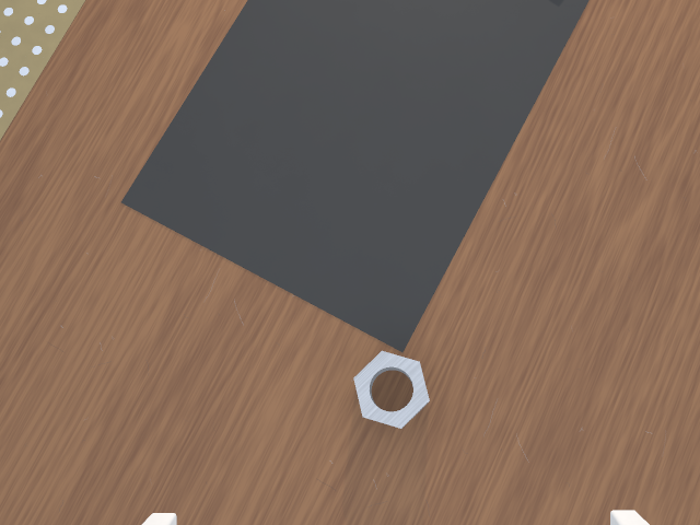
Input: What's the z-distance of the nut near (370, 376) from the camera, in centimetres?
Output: Approx. 41.5 cm
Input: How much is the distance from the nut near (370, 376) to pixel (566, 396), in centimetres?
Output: Approx. 11.5 cm
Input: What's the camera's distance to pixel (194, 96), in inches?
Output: Approx. 19.1 in
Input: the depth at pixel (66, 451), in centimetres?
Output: Approx. 44.1 cm
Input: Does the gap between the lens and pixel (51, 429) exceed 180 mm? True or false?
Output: True
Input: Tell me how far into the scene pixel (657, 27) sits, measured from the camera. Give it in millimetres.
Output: Approx. 469 mm
